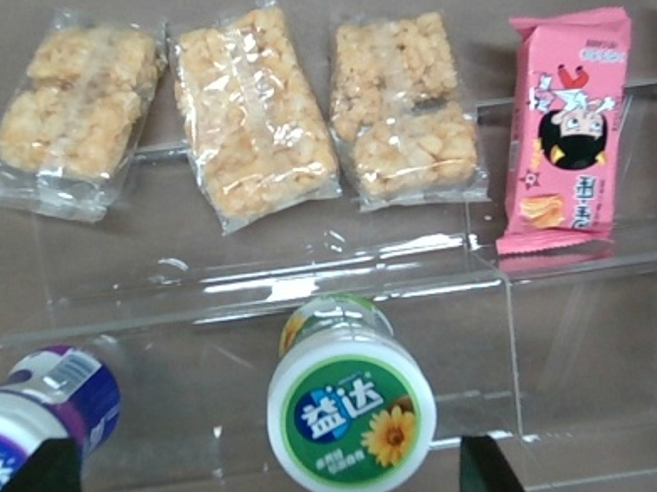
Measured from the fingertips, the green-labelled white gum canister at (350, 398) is six centimetres away.
